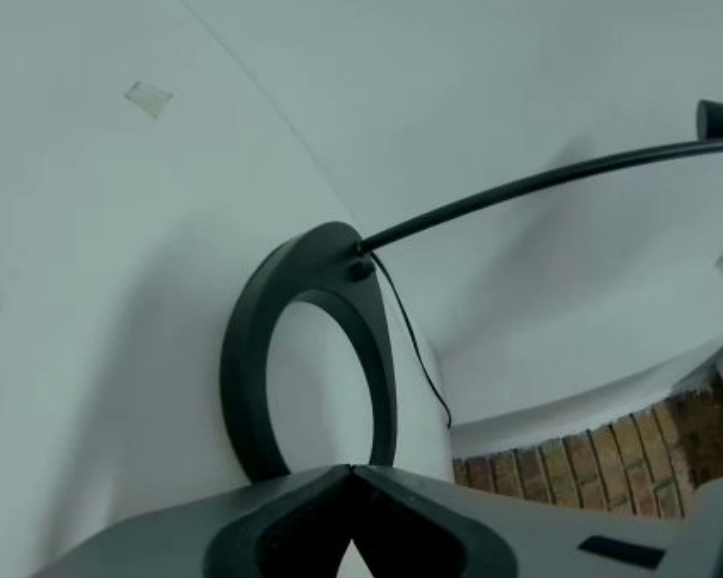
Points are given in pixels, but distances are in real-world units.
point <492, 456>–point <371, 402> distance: 0.469 m
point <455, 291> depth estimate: 0.374 m
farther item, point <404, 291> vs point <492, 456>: point <492, 456>
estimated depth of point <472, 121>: 0.237 m
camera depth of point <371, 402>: 0.180 m
